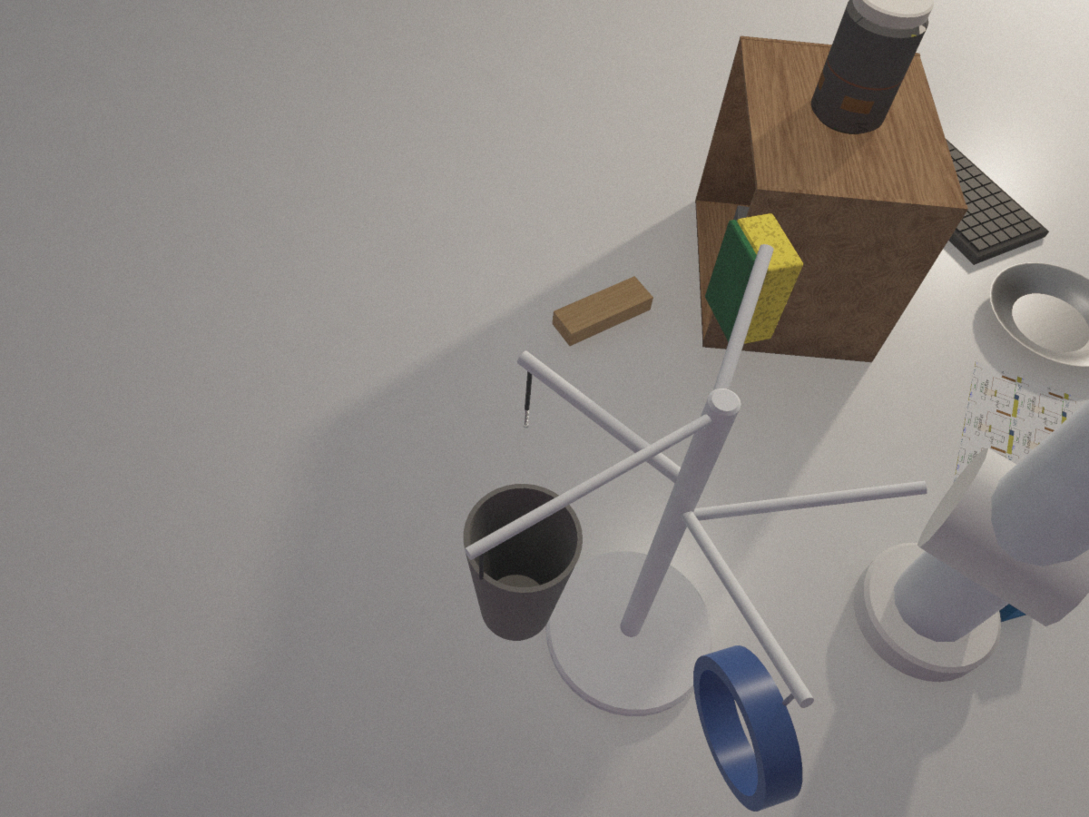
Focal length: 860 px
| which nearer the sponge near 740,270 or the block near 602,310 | the sponge |
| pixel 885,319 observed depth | 95 centimetres |
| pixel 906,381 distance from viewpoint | 100 centimetres |
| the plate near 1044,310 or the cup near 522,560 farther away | the plate |
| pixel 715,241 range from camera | 111 centimetres |
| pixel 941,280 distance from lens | 110 centimetres |
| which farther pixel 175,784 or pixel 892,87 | pixel 892,87 |
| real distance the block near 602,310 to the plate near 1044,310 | 57 centimetres |
